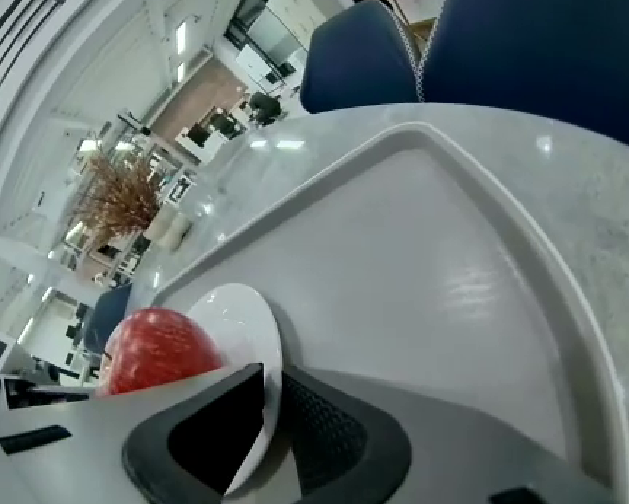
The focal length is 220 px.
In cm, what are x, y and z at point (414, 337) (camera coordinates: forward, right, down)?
(9.3, 4.5, 3.7)

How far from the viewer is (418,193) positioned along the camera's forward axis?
12.8 cm

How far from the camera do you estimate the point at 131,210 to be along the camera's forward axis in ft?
1.17

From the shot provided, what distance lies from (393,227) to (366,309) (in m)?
0.05

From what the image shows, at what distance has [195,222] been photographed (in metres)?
0.45

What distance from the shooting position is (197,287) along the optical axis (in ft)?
0.76

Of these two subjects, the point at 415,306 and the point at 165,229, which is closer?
the point at 415,306

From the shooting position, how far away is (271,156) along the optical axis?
35.7cm

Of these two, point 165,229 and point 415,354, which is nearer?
point 415,354

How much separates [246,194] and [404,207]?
0.27 meters

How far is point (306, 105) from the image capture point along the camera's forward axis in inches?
25.58

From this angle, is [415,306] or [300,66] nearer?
[415,306]

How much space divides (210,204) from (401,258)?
0.44 meters

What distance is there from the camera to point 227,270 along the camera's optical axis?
210 mm

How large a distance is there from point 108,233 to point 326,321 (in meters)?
0.49

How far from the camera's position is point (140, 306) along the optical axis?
42.2 cm

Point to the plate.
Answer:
(239, 316)

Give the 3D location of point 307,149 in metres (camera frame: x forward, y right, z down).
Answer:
(0.286, -0.006, -0.139)
